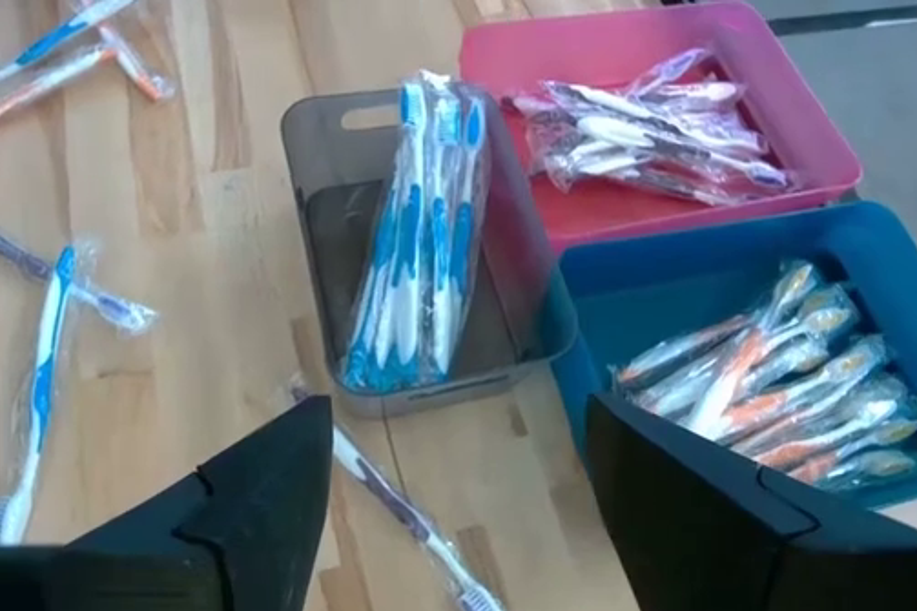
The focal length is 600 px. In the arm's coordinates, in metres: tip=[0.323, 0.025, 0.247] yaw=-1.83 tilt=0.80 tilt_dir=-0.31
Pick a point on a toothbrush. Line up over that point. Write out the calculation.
Toothbrush: pixel (11, 507)
Going straight down, the gripper lands at: (412, 549)
Error right in the picture: about -0.221 m
Error up in the picture: about 0.018 m
Picture right, in the arm's axes = (cos(yaw), sin(yaw)) = (cos(-1.83), sin(-1.83)) = (-0.256, -0.967)
Picture up, in the arm's axes = (-sin(yaw), cos(yaw)) = (0.967, -0.256)
Move = error right * picture right + error up * picture up = -0.221 * (-0.256, -0.967) + 0.018 * (0.967, -0.256) = (0.074, 0.209) m
Target = tip + move = (0.323, 0.025) + (0.074, 0.209) = (0.397, 0.234) m
Length of the move = sqrt(0.074^2 + 0.209^2) = 0.222 m
Lined up to begin with (within 0.02 m)? 0.222 >= 0.02, so no
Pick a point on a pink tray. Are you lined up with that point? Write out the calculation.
Pink tray: pixel (595, 48)
Going straight down, the gripper lands at: (412, 549)
Error right in the picture: about 0.139 m
Error up in the picture: about 0.363 m
Picture right, in the arm's axes = (cos(yaw), sin(yaw)) = (cos(-1.83), sin(-1.83)) = (-0.256, -0.967)
Picture up, in the arm's axes = (-sin(yaw), cos(yaw)) = (0.967, -0.256)
Move = error right * picture right + error up * picture up = 0.139 * (-0.256, -0.967) + 0.363 * (0.967, -0.256) = (0.315, -0.227) m
Target = tip + move = (0.323, 0.025) + (0.315, -0.227) = (0.638, -0.202) m
Length of the move = sqrt(0.315^2 + (-0.227)^2) = 0.388 m
Lined up (within 0.02 m)? 0.388 >= 0.02, so no
